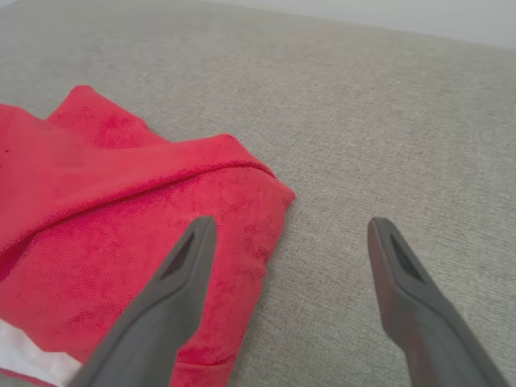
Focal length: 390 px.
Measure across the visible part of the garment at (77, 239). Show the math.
Real size ≈ 16.3 cm
Edge pixels: (29, 377), (122, 110)
Size in the image = sqrt((122 - 29)^2 + (377 - 110)^2) = 283 px
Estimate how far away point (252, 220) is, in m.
0.190
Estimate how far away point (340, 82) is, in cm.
31.4
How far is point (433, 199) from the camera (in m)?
0.226
